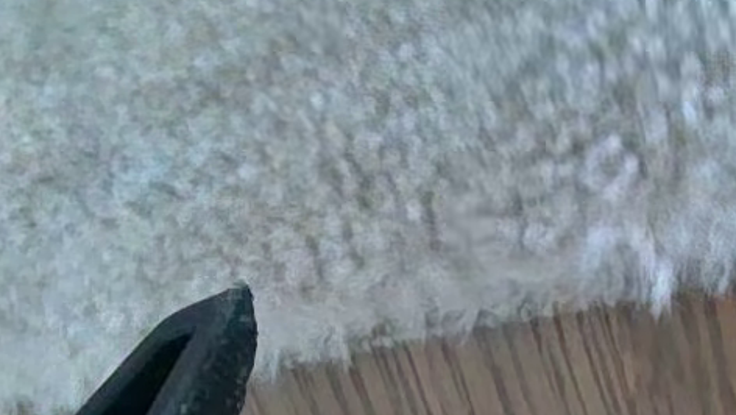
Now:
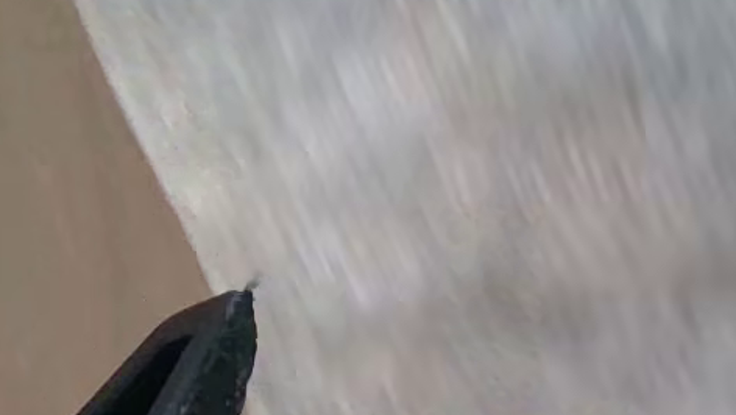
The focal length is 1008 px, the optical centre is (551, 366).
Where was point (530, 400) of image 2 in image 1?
out of view
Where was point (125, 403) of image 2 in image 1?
on the gripper
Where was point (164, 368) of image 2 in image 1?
on the gripper
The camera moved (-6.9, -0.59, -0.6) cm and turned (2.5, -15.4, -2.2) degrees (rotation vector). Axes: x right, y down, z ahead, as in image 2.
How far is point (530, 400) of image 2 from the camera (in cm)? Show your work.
Same point in image 1: out of view, so can't triangulate
Depth ≈ 23.3 cm
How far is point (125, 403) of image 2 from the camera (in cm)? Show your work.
Same point in image 1: it moves with the camera, so can't triangulate
Depth ≈ 9.8 cm
